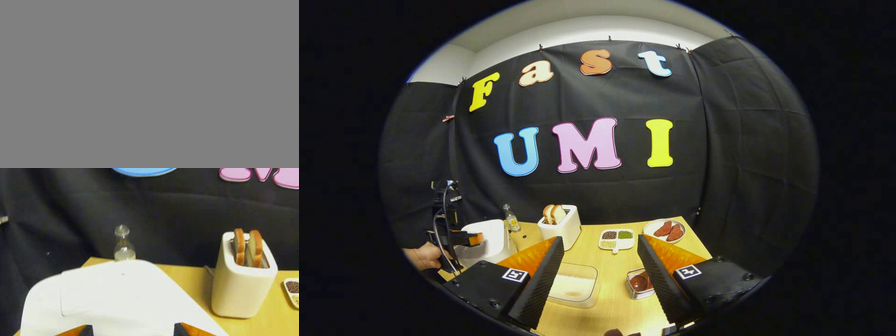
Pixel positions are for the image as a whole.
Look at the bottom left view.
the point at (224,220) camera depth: 599 millimetres
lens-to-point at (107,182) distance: 585 millimetres
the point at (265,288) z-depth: 334 millimetres
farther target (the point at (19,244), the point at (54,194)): the point at (19,244)
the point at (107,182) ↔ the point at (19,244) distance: 538 millimetres
